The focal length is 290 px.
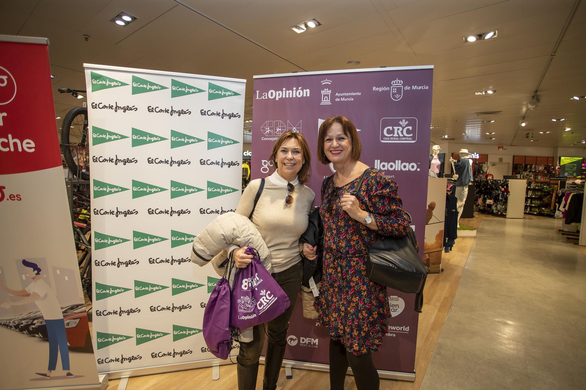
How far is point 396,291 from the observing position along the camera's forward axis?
211 centimetres

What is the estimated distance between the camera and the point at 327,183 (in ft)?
5.47

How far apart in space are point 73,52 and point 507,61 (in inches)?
302

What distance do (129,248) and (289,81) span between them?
167 centimetres

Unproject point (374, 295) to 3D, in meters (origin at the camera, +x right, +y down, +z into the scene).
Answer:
(0.41, 0.51, 1.46)

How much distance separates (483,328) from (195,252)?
3.04 m

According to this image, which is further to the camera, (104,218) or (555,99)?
(555,99)

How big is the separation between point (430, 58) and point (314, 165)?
14.3 ft

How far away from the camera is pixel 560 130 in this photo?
37.6 feet

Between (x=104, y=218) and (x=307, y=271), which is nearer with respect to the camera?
(x=307, y=271)

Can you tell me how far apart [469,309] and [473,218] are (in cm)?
898

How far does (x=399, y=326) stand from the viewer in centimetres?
212

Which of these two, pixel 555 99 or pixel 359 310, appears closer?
pixel 359 310

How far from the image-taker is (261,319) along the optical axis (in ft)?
4.73

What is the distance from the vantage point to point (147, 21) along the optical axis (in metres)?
4.05

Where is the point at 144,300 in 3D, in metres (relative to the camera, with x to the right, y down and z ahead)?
(-1.08, 0.77, 2.10)

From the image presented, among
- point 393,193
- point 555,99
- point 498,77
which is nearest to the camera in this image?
point 393,193

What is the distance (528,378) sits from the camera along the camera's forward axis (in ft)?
7.20

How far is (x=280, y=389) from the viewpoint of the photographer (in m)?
2.04

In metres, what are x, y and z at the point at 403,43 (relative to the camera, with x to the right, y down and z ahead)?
(1.73, -2.38, 4.55)

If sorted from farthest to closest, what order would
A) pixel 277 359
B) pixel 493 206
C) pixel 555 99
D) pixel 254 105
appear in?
pixel 493 206 > pixel 555 99 > pixel 254 105 > pixel 277 359

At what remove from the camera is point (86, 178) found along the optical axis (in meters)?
3.02

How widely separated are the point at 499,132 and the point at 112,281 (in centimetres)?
1477
